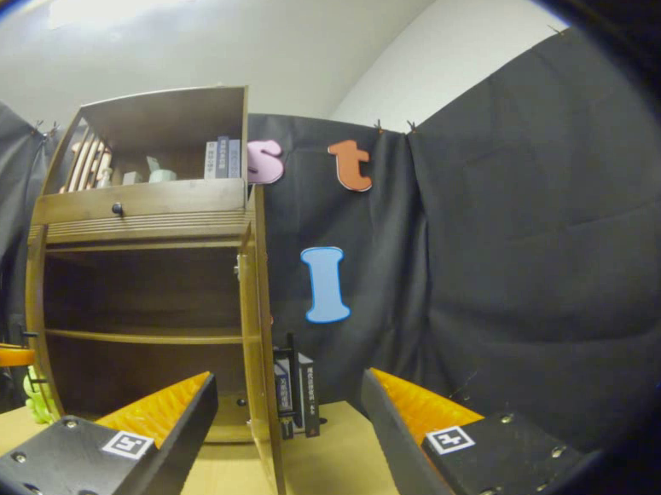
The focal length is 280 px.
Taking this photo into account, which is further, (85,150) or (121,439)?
(85,150)

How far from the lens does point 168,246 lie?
1.669 feet

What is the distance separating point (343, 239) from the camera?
49.27 inches

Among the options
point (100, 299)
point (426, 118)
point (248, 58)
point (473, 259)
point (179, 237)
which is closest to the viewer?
point (179, 237)

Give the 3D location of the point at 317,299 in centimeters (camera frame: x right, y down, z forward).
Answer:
(-5.2, 25.4, 115.8)

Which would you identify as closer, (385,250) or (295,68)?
(385,250)

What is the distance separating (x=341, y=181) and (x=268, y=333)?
3.833ft

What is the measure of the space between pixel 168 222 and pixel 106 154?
2.483 ft

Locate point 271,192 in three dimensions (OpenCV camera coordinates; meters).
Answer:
(-0.259, -0.283, 1.192)

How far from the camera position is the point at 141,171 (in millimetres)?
867

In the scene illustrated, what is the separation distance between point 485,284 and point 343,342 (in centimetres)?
67.8

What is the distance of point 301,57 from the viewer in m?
1.86

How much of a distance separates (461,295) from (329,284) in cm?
60.3

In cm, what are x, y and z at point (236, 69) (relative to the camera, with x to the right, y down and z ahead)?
(-73.8, -183.6, 184.3)

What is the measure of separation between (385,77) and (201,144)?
171.7cm

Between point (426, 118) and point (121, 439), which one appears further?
point (426, 118)

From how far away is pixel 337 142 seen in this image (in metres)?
1.39

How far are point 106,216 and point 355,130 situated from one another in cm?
138.1

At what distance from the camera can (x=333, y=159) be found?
1.35 meters

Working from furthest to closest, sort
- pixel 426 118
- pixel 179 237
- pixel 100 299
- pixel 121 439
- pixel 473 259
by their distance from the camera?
pixel 426 118 → pixel 473 259 → pixel 100 299 → pixel 179 237 → pixel 121 439

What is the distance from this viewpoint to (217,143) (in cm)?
85.9

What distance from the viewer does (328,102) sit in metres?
2.53

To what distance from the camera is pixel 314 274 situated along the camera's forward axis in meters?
1.18
